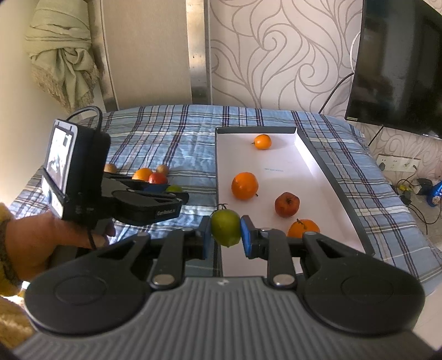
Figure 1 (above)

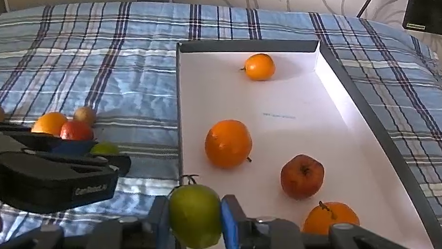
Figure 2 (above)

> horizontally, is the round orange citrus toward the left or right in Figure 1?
left
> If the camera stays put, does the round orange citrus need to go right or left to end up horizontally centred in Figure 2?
right
